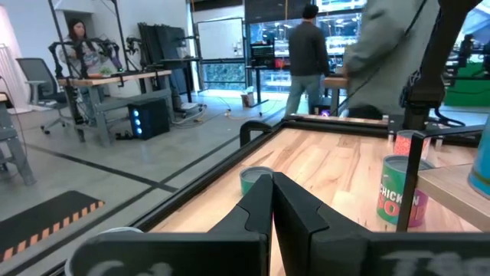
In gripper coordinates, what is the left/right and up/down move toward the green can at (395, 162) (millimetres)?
210 mm right / 101 mm down
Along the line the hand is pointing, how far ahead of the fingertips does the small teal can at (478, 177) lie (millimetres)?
approx. 50 mm
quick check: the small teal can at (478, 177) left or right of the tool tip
right
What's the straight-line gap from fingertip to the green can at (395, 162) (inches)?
approx. 13.2 in
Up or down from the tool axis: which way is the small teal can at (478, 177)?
down
